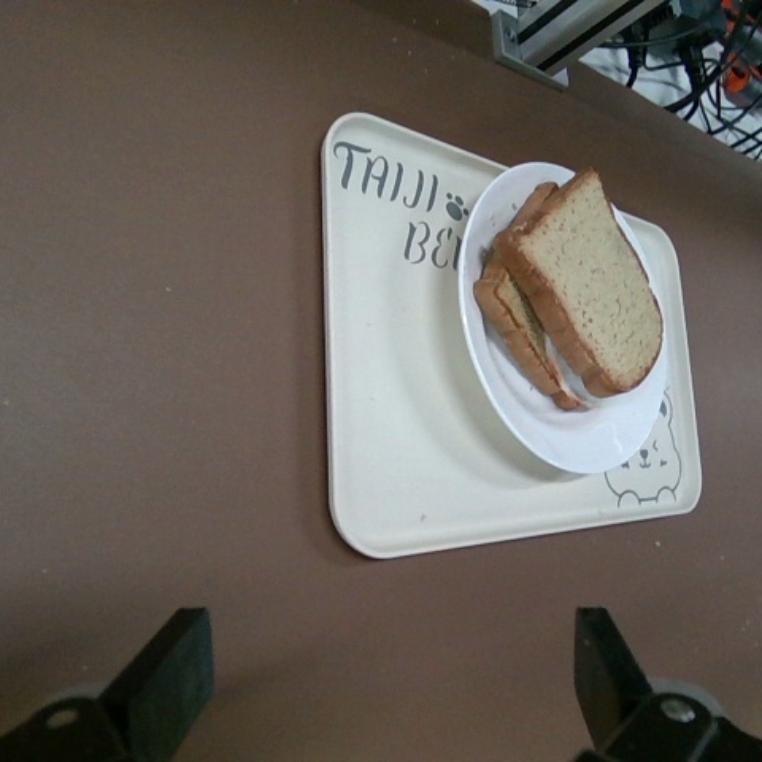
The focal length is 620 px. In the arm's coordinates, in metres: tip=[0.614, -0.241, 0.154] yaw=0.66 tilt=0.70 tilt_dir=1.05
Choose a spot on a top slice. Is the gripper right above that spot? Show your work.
Top slice: pixel (581, 277)
Spot straight below the gripper: (205, 565)
Gap right in the picture ≈ 0.222 m
Gap up in the picture ≈ 0.171 m
Picture right, in the arm's axes = (cos(yaw), sin(yaw)) = (cos(0.66), sin(0.66)) = (0.790, 0.613)
Picture up, in the arm's axes = (-sin(yaw), cos(yaw)) = (-0.613, 0.790)
Move = gap right × picture right + gap up × picture up = 0.222 × (0.790, 0.613) + 0.171 × (-0.613, 0.790) = (0.071, 0.271) m
Goal = tip + move = (0.614, -0.241) + (0.071, 0.271) = (0.685, 0.030) m
Length of the move = √(0.071² + 0.271²) = 0.280 m
Lined up (within 0.02 m)? 0.280 ≥ 0.02, so no
